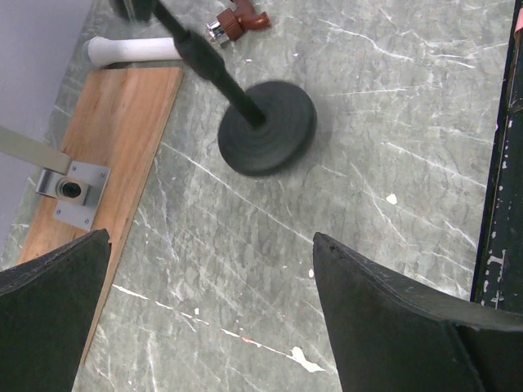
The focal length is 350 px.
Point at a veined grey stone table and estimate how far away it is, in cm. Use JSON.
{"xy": [401, 106], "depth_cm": 35.6}
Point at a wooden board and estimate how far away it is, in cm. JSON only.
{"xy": [123, 139], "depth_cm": 53.9}
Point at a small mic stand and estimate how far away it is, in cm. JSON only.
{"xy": [265, 139], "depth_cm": 36.2}
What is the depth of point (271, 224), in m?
0.392
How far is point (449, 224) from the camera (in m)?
0.308
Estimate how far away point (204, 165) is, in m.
0.463
